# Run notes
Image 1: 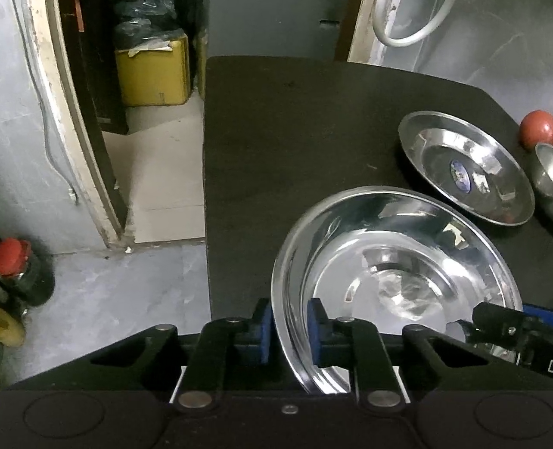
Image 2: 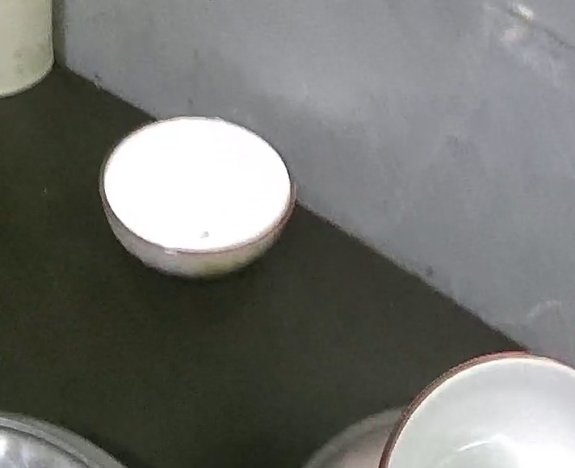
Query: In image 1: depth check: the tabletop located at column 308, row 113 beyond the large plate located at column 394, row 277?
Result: Yes.
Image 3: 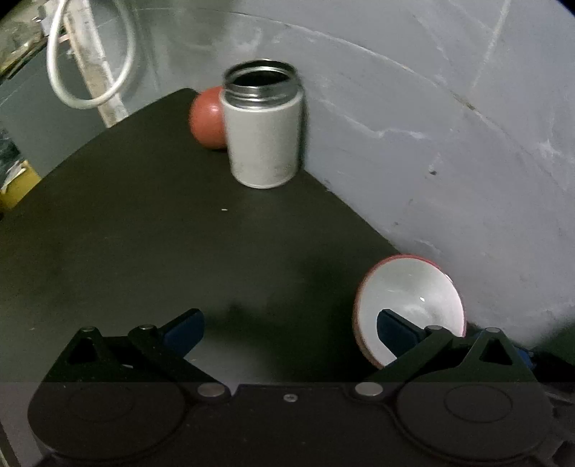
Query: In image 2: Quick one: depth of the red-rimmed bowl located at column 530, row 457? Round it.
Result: 0.16 m.
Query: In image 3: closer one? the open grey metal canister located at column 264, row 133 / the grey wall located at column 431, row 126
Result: The grey wall.
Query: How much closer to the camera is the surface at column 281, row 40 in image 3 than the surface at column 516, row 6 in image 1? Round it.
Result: 0.15 m.
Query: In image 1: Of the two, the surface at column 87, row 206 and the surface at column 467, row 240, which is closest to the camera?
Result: The surface at column 467, row 240.
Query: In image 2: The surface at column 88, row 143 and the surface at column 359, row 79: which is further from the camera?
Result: The surface at column 88, row 143.
